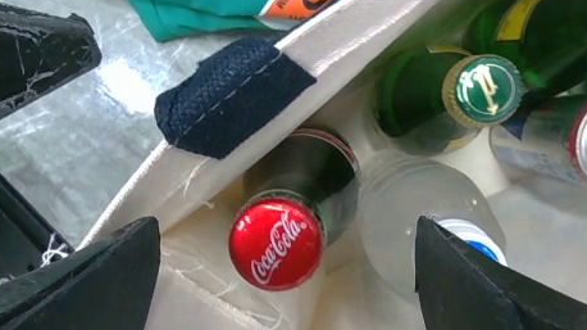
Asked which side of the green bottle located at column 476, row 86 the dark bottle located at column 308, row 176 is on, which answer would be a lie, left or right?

Right

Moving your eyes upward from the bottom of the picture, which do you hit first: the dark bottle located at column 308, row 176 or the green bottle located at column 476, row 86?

The dark bottle

